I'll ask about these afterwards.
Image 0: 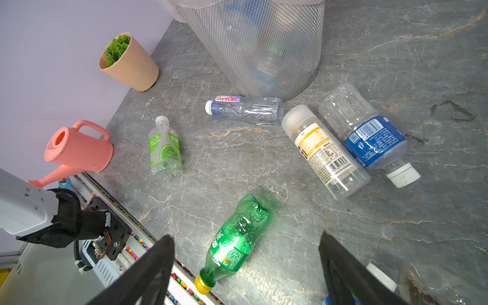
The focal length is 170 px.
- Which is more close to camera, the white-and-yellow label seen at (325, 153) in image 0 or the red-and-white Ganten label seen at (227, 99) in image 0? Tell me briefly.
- The white-and-yellow label is closest.
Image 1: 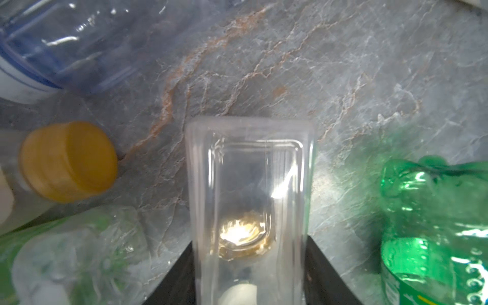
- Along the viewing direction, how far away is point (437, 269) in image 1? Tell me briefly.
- The depth is 10.0 cm.
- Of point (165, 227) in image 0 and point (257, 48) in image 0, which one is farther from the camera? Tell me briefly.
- Farther: point (165, 227) in image 0
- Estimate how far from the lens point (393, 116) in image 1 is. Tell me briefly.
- About 13.6 cm from the camera.
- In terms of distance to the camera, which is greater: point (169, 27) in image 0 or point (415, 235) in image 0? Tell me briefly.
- Point (169, 27) in image 0 lies farther out.
